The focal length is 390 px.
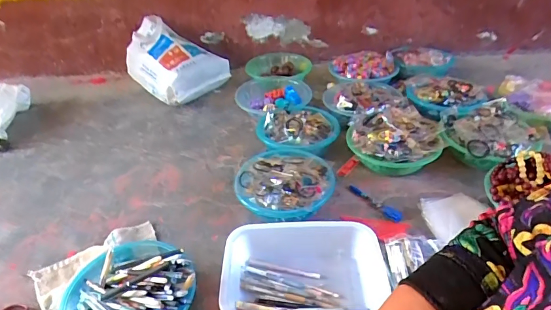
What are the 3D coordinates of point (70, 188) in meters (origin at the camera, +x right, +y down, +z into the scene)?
(-0.554, 0.089, 1.058)

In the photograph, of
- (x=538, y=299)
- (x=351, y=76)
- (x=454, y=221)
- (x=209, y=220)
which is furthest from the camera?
(x=351, y=76)

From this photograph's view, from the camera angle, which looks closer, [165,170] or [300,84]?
[165,170]

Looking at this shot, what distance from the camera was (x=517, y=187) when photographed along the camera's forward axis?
832 mm

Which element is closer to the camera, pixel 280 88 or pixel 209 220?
pixel 209 220

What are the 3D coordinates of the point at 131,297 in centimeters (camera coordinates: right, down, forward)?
(-25.6, 25.4, 69.5)

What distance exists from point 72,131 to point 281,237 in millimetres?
928

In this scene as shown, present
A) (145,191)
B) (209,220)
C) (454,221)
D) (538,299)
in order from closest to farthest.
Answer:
(538,299), (454,221), (209,220), (145,191)

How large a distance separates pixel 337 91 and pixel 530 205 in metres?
0.980

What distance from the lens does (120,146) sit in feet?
3.998

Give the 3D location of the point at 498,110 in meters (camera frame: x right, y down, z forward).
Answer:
(0.622, -0.123, 1.090)

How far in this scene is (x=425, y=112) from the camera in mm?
1192

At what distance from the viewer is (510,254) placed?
13.34 inches

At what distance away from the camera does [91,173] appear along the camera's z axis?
1.097 m

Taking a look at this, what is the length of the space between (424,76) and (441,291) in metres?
1.122

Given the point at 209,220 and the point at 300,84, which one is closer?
the point at 209,220

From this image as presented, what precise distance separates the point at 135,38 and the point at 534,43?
1.640 m

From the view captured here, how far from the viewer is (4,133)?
1256mm

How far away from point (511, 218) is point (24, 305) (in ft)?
2.778

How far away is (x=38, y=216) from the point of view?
965 mm

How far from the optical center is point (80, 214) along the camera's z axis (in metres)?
0.970

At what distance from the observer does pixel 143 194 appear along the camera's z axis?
1.029 metres

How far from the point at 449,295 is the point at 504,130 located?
2.810 ft
